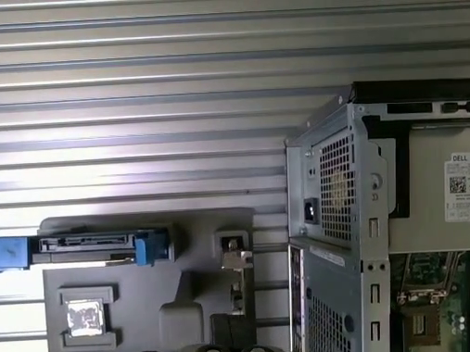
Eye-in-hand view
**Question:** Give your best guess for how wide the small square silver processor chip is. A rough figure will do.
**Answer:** 37 mm

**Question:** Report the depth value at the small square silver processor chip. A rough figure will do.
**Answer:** 364 mm

